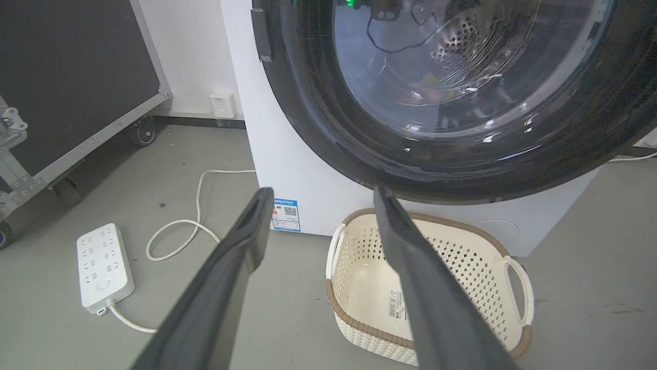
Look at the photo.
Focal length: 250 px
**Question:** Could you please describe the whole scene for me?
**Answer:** A white front-loading washing machine with a dark round door stands on a grey floor, with a cream basket in front of it. To the left, a white power strip with a cable lies on the floor near a dark panel with a metal frame and wheels. Two dark gripper fingers reach into the view from the bottom.

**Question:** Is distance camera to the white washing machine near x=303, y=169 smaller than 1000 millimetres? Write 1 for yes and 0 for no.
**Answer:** 1

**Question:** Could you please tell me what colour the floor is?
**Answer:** The floor is grey.

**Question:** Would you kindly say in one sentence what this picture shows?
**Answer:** The picture shows a robot gripper's view of a laundry basket on the floor in front of a washing machine, with a power strip off to the left.

